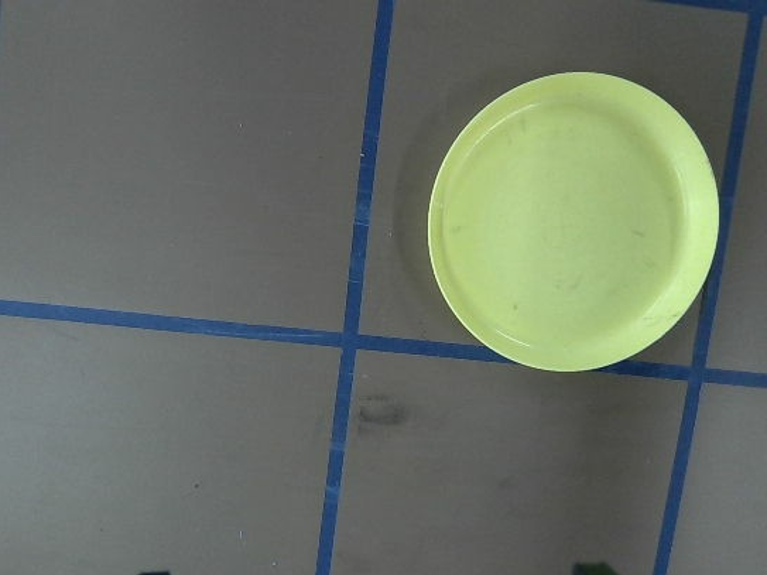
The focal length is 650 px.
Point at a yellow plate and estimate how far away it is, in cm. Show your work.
Location: (574, 215)
Edge pixels: (467, 327), (680, 114)
Apparent span = √((680 − 467)² + (327 − 114)²) = 301 px
True span ≈ 18.4 cm
Distance from the camera = focal length × true span ÷ apparent span = 650 × 18.4 ÷ 301 = 39.7 cm
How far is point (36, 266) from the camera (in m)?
0.423
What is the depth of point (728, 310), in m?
0.439
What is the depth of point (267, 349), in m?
0.434
